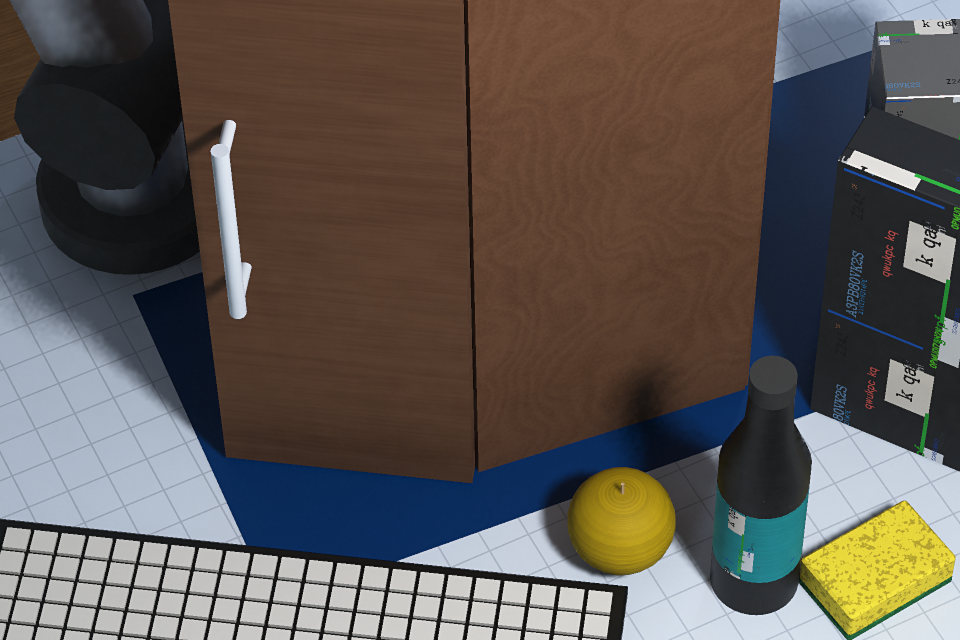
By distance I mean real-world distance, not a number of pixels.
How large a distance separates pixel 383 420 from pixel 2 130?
1353 millimetres

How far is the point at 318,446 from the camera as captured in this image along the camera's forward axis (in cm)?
231.3

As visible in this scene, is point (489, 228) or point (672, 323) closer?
point (489, 228)

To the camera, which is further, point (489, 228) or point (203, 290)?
point (203, 290)

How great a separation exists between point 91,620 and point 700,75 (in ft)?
1.817

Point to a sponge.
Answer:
(876, 570)

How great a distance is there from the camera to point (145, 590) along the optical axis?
2.257m

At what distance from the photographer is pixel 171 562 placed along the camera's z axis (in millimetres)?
2270

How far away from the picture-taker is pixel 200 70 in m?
2.016

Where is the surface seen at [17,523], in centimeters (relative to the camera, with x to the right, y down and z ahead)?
(-31.6, 13.9, 229.5)

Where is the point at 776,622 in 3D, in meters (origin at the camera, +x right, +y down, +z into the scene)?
(0.199, 0.203, 2.255)

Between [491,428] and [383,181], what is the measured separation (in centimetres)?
28.1

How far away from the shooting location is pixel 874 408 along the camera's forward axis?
7.616 feet

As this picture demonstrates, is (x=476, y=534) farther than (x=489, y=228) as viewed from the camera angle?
Yes

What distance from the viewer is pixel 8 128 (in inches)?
139.03

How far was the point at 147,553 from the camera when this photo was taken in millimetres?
2275

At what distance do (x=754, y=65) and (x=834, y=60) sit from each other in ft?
1.570

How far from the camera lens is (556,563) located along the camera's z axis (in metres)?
2.286
